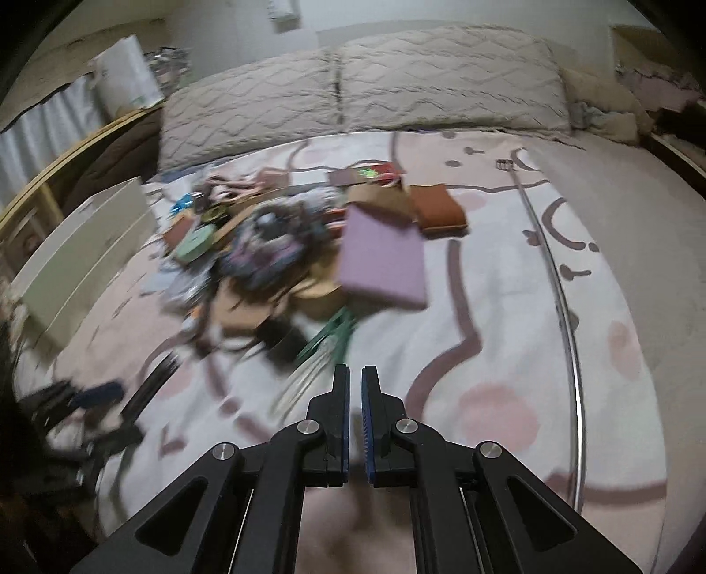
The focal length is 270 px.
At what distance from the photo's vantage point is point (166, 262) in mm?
290

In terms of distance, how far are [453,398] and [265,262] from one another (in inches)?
6.14

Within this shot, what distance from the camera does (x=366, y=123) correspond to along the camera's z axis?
59.3cm

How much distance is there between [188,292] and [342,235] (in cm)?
14.8

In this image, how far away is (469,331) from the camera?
0.162 meters

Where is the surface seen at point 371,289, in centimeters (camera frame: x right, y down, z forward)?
(1.1, -1.0, 18.0)

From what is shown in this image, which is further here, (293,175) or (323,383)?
(293,175)

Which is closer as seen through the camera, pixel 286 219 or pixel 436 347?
pixel 436 347

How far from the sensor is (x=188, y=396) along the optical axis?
0.161m

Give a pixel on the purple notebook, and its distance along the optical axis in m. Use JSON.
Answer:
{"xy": [381, 261], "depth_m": 0.196}

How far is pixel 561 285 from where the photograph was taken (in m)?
0.163

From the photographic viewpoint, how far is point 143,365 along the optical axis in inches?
7.42

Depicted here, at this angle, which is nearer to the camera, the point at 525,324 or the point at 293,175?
the point at 525,324

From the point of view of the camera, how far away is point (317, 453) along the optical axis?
7.2 centimetres

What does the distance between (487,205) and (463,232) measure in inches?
2.66

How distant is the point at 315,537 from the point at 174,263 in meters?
0.319

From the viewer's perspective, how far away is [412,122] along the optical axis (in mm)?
555

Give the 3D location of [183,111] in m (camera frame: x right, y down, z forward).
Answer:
(-0.584, -0.656, 0.615)
